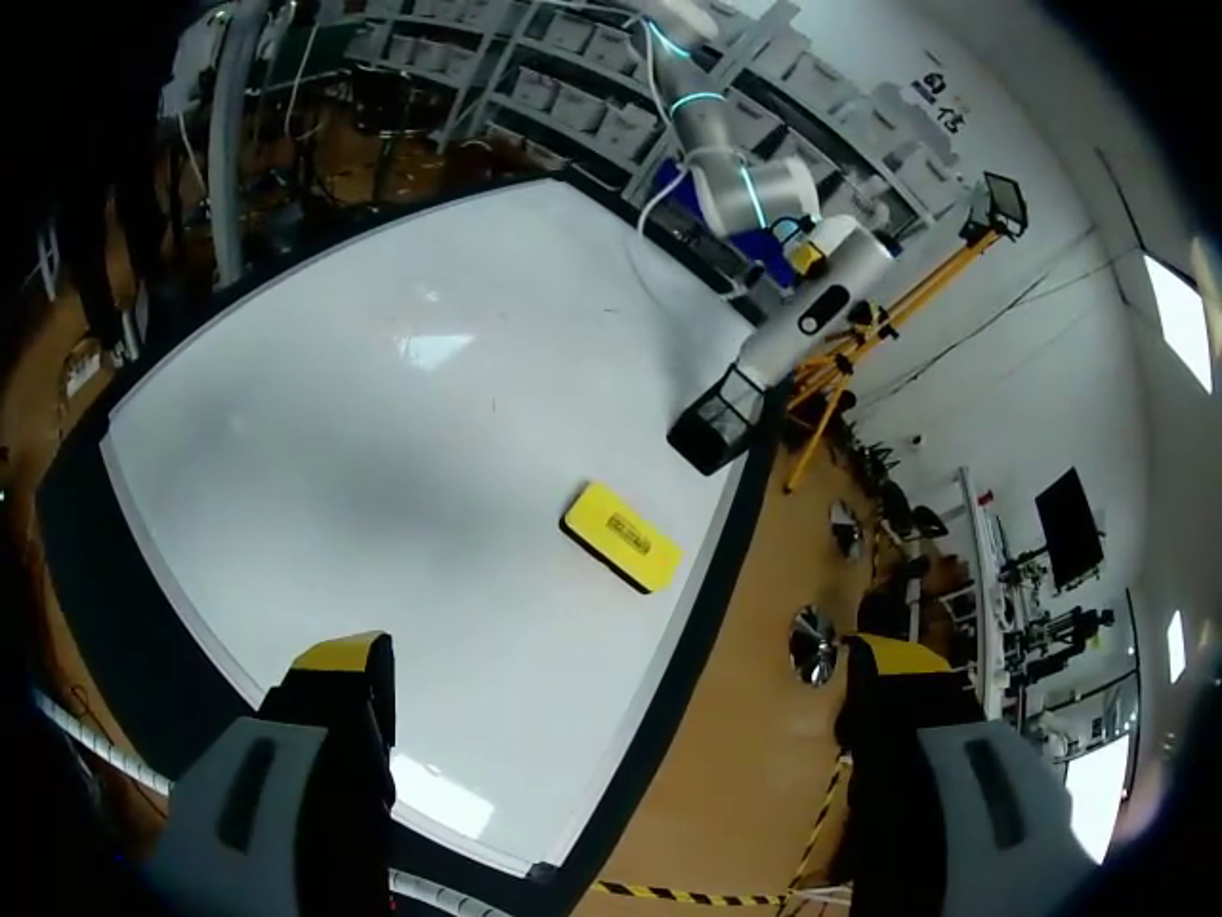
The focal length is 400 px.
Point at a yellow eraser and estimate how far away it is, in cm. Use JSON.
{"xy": [600, 520], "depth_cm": 34.6}
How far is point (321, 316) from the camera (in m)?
0.31
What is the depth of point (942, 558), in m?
2.75
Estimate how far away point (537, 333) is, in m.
0.44
